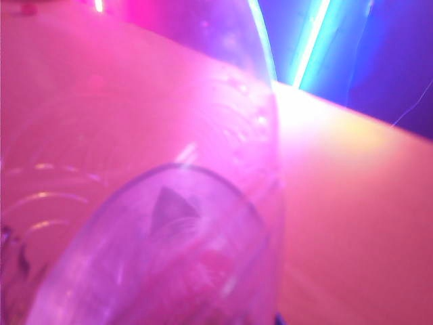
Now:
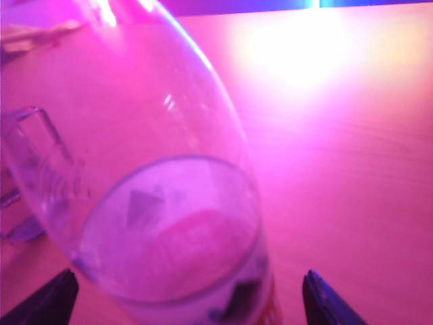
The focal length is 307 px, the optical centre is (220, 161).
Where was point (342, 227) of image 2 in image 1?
out of view
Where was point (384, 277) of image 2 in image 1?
out of view
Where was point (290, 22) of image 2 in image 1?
[310, 112]
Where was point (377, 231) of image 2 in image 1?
out of view
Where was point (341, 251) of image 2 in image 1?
out of view
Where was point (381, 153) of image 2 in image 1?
out of view
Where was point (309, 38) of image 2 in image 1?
[330, 149]
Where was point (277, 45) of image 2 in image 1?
[296, 142]
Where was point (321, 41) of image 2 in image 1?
[342, 158]
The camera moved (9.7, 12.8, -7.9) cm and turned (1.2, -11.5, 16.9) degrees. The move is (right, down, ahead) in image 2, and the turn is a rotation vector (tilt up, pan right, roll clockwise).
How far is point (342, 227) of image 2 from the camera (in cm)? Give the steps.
Same point in image 1: out of view, so can't triangulate
Estimated depth ≈ 23.6 cm
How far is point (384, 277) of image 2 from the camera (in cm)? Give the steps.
Same point in image 1: out of view, so can't triangulate
Estimated depth ≈ 20.2 cm
